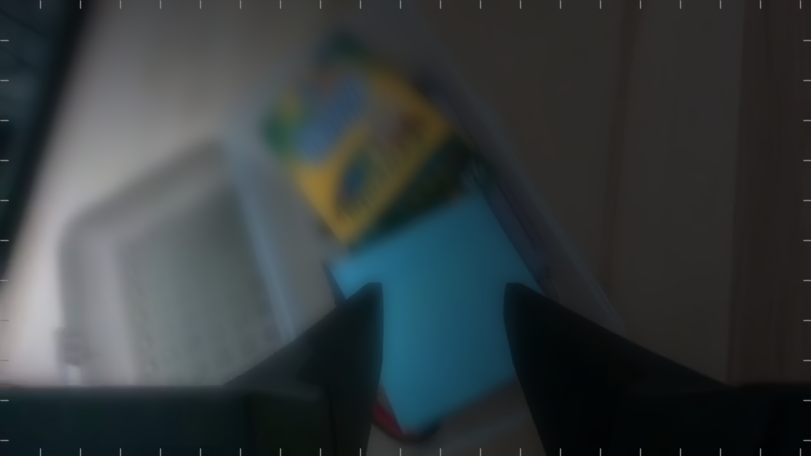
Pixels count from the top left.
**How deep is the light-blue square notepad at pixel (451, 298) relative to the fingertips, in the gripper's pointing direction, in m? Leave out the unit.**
0.052

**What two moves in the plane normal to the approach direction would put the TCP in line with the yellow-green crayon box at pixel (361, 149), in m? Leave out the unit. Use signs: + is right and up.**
[-0.032, 0.026]

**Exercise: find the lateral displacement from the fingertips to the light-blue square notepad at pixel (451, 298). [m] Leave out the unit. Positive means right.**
0.007

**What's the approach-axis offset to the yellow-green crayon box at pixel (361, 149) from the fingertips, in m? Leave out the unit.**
0.093

